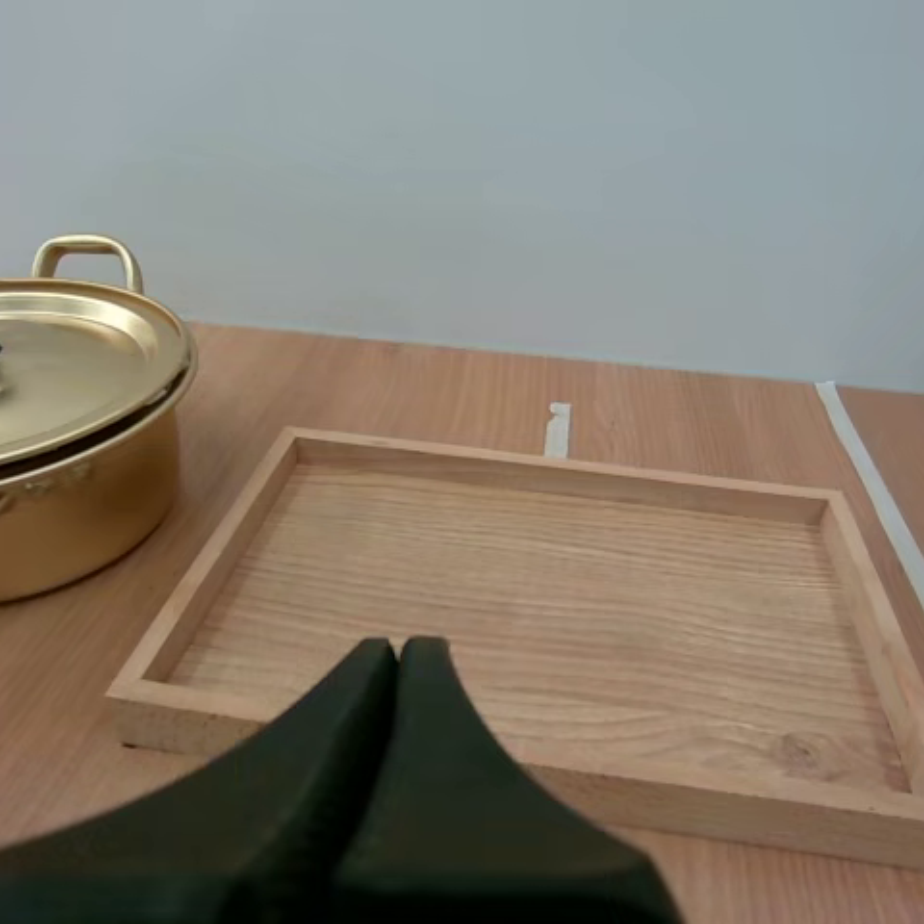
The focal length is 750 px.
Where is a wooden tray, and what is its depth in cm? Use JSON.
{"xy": [680, 643], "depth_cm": 27.9}
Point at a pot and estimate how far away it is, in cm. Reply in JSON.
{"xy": [22, 395], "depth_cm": 27.5}
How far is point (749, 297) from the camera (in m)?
0.44
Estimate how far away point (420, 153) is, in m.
0.42
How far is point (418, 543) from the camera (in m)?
0.32
